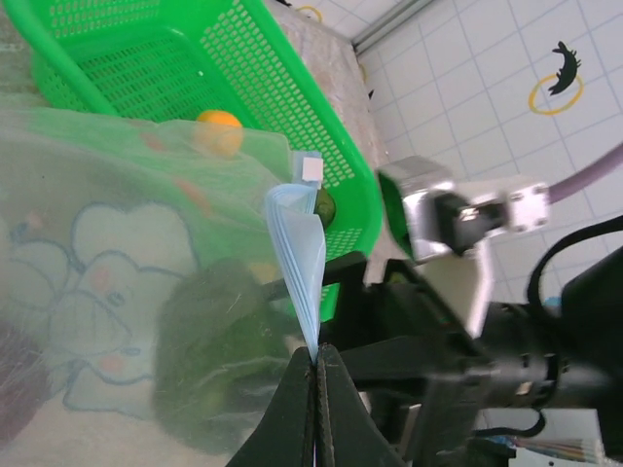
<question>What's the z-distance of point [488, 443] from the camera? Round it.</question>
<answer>47cm</answer>
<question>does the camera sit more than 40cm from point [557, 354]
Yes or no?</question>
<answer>No</answer>
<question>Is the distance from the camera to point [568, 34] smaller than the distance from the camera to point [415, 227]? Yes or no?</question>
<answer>No</answer>
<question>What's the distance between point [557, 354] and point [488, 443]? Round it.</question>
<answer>36cm</answer>
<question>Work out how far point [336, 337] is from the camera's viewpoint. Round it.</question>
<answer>23cm</answer>
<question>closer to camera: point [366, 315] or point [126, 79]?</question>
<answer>Point [366, 315]</answer>
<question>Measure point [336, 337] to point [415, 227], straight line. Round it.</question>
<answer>10cm</answer>
